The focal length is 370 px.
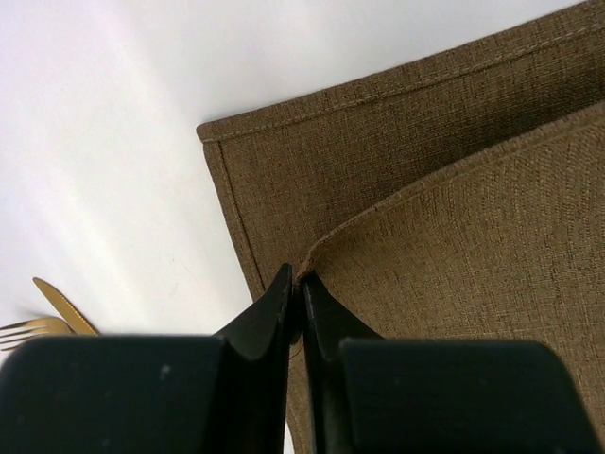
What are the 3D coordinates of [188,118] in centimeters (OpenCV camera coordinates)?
(-5.7, -5.4, 18.2)

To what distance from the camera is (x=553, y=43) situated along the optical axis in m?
0.123

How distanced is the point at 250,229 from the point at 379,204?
6.8 centimetres

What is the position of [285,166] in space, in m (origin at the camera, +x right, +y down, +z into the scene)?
(-0.008, -0.028, 0.170)

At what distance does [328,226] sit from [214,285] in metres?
0.079

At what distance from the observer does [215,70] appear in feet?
0.556

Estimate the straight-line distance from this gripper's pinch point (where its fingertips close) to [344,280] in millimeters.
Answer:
33

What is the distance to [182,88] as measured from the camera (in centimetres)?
17.8

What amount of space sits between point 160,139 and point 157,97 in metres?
0.021

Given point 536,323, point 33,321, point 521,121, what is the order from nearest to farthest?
point 521,121
point 536,323
point 33,321

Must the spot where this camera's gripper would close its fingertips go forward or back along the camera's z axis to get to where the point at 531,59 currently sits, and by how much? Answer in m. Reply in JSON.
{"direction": "back", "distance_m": 0.023}

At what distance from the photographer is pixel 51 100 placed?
0.696 feet

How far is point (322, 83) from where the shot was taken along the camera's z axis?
15.4 cm

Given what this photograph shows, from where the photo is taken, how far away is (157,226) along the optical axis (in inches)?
8.32

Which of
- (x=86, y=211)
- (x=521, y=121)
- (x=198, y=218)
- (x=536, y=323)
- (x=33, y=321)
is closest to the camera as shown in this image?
(x=521, y=121)

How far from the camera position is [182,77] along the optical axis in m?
0.176

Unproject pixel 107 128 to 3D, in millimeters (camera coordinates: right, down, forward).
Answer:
(-108, -56, 203)

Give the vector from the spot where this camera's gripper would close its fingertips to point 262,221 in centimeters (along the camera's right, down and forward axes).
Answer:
(-1.7, -2.2, 3.4)

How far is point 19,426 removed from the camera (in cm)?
2.9

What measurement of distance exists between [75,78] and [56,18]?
3.0cm

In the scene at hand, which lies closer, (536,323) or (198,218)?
(536,323)

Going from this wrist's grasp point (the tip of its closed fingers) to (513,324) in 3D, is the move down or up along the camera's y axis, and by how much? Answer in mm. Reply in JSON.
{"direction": "down", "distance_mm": 23}

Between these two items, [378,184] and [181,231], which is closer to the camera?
[378,184]

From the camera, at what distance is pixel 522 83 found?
13.0 cm

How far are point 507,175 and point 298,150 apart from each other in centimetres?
8.5

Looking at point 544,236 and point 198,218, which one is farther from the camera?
point 198,218

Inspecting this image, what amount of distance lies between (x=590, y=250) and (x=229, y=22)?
6.82 inches
